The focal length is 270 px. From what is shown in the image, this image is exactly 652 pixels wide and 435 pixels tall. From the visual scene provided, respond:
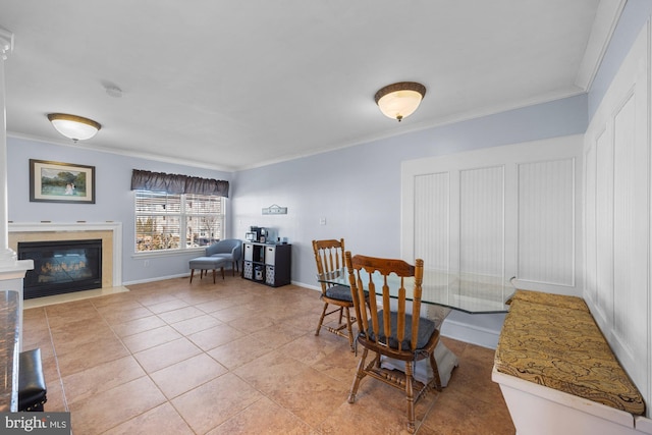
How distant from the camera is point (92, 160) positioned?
4.31 metres

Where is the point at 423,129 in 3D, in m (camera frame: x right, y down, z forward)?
(1.14, -1.03, 3.12)

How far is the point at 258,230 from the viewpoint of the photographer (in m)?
5.17

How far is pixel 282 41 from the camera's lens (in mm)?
1727

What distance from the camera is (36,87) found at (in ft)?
7.76

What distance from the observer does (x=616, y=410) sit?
3.20ft

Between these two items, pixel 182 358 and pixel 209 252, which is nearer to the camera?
pixel 182 358

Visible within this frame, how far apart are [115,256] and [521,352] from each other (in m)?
5.59

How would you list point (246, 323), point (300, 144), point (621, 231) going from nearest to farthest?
point (621, 231) → point (246, 323) → point (300, 144)

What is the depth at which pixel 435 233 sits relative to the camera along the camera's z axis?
2.97m

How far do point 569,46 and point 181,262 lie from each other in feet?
20.2

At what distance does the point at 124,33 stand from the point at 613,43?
2.90m

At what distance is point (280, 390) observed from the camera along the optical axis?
1875 millimetres

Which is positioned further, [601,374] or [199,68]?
[199,68]

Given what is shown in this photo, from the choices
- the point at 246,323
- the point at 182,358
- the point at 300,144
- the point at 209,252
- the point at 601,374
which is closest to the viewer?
the point at 601,374

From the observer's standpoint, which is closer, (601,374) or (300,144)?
(601,374)

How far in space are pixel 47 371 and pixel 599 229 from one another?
4.12 metres

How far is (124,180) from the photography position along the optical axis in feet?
15.2

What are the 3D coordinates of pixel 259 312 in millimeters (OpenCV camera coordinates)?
(-854, 1213, 3396)

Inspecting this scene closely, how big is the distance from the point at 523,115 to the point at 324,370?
2.90 m

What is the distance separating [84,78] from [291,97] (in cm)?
172

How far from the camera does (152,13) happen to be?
1502 mm

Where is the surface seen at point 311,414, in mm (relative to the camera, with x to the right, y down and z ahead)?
(-92, 1226, 1655)
